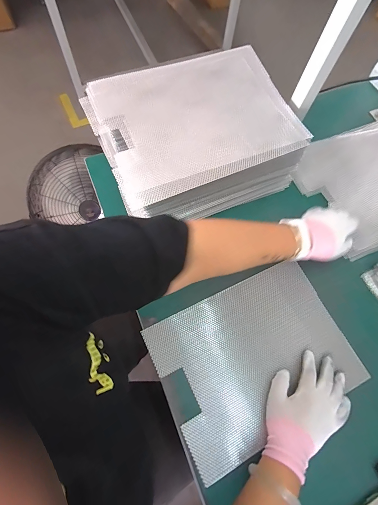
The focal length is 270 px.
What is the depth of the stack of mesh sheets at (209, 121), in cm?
54.7
